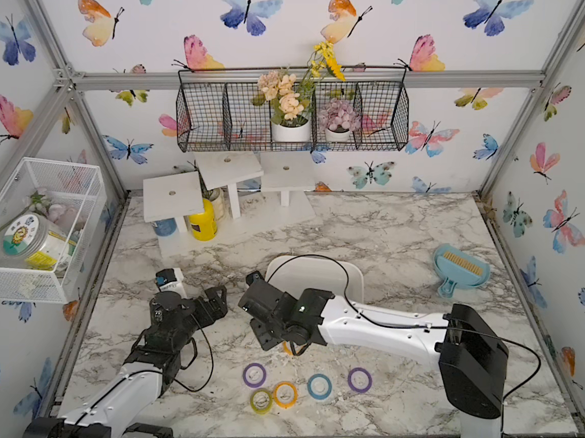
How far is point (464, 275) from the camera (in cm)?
102.9
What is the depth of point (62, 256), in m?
0.682
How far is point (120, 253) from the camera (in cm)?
109.2
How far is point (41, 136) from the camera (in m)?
0.837
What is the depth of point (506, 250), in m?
1.154
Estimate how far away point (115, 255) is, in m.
1.088
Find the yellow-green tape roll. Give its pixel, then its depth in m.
(261, 411), 0.818 m
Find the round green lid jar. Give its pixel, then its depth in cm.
(28, 234), 64.3 cm
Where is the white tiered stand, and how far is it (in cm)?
(179, 196), 101.5 cm
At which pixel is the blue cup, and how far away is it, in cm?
(167, 227), 107.8 cm
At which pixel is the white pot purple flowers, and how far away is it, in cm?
(338, 118), 88.7 cm
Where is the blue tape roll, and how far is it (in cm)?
(319, 386), 85.7 cm
